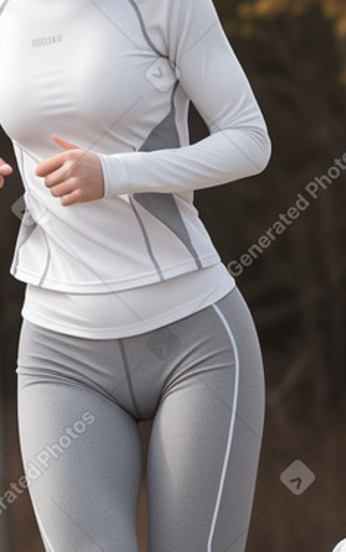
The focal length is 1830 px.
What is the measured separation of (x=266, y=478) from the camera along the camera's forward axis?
1509 cm

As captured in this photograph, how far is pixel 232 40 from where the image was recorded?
16088 mm

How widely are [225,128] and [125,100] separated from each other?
0.74 ft

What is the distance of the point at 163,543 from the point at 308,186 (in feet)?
40.8

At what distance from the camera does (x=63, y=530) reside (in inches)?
131

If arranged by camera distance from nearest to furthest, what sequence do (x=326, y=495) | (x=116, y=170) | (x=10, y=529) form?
(x=116, y=170)
(x=10, y=529)
(x=326, y=495)

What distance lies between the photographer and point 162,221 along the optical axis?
3.47m

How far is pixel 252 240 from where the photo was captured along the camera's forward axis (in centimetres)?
1735

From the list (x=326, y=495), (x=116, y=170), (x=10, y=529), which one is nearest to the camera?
(x=116, y=170)

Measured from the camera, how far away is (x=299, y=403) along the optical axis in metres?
18.1

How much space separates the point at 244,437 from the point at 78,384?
34 cm

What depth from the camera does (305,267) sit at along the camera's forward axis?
17860 mm

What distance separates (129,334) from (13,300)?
1431 cm

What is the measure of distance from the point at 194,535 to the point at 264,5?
1053cm

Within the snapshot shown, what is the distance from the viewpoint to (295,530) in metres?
14.9

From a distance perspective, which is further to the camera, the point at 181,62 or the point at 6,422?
the point at 6,422

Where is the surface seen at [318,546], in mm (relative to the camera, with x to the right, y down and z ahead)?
(1180, 2194, 14788)

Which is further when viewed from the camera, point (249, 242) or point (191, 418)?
point (249, 242)

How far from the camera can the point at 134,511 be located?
3420 millimetres

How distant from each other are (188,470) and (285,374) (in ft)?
47.7

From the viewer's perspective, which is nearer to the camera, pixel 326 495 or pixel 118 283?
pixel 118 283

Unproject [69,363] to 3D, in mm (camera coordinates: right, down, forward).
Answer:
(-195, 166, 3456)

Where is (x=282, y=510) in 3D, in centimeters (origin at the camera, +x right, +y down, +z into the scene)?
(90, 192, 1500)
